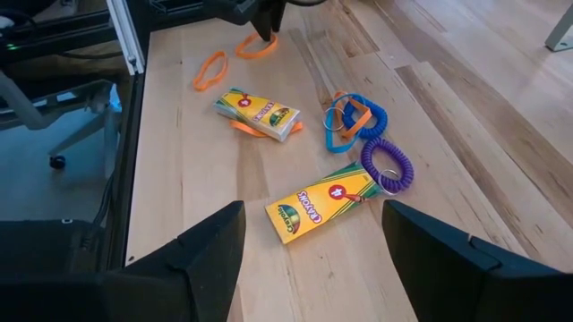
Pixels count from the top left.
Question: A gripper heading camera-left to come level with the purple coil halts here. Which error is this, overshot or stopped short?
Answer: overshot

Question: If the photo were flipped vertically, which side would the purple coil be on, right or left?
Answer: right

